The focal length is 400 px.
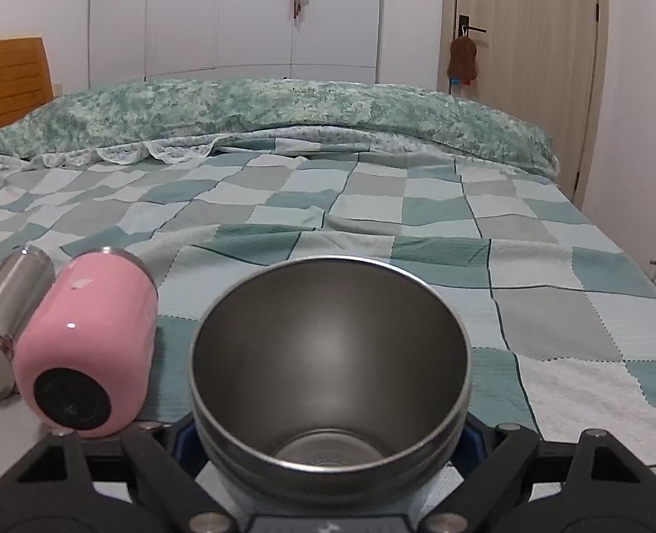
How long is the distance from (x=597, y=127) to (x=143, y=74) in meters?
2.58

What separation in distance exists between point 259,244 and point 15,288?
23.8 cm

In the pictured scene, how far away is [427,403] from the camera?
116 mm

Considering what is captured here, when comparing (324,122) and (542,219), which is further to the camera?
(324,122)

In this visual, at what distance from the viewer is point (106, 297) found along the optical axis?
7.93 inches

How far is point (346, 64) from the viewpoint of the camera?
73.66 inches

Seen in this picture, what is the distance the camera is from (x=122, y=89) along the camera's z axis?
1.08 metres

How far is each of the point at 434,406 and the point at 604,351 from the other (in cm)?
23.6

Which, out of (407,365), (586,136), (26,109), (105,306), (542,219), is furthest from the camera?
(586,136)

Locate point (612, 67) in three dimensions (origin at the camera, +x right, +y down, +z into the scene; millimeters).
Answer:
(1506, -1124, 1574)

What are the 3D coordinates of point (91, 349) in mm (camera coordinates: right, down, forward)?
(-116, 38, 170)

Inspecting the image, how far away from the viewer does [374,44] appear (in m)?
1.80

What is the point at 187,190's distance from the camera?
0.60 meters

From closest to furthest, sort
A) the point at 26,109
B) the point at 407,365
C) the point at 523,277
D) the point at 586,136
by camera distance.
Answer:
the point at 407,365
the point at 523,277
the point at 26,109
the point at 586,136

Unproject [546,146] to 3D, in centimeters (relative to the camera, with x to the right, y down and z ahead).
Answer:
(57.6, -33.4, 92.9)

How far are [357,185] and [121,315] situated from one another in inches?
20.13

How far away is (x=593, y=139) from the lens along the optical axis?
1.82 m

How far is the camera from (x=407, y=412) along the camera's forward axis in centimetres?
12.5

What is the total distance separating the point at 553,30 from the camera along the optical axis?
63.13 inches

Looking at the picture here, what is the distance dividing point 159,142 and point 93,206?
0.38 m

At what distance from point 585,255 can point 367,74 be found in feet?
5.84

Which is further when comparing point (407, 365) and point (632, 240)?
point (632, 240)
